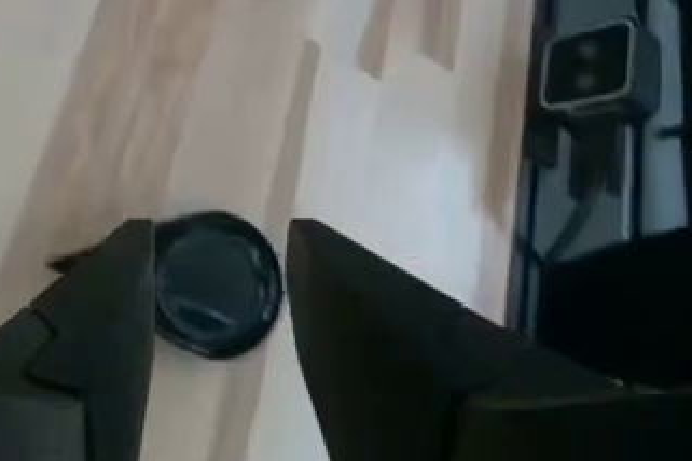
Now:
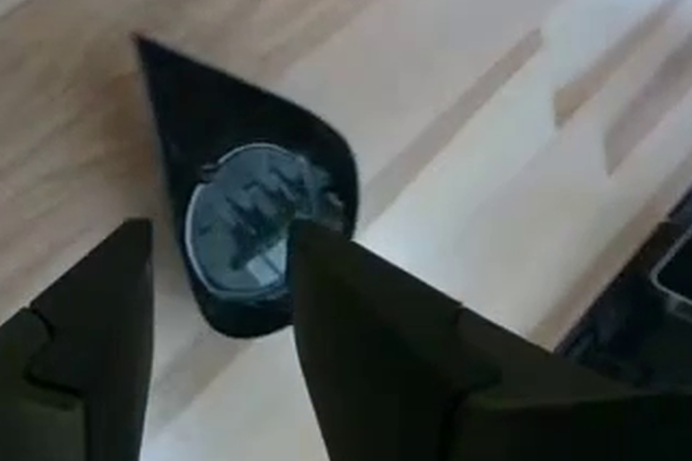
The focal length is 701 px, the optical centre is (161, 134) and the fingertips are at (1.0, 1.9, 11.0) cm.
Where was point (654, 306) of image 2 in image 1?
[561, 118]
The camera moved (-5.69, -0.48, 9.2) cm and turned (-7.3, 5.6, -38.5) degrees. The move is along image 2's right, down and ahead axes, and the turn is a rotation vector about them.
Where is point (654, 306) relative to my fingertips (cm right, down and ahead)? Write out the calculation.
In image 1: (561, 118)
Lens distortion: small
Without the rotation = (561, 118) rotated by (7.3, -5.6, 38.5) degrees = (432, 255)
Shift in x = 432 - 654 = -222 px
Pixels from centre = 432 - 161 = 271 px
Depth = (focal length * move right - pixels from centre * move ahead) / shift = (701 * (-5.69) - 271 * 9.2) / (-222) = (-3988.69 - 2493.2) / (-222) = -6481.89 / (-222) = 29.2 cm
Right of the camera ≈ 20.8 cm
Down from the camera ≈ 7.3 cm
From the fingertips = (right, down, depth) - fingertips = (20.8, 7.3, 29.2) - (1.0, 1.9, 11.0) = (19.8, 5.4, 18.2) cm
Would closing now pinch that exact spot? no
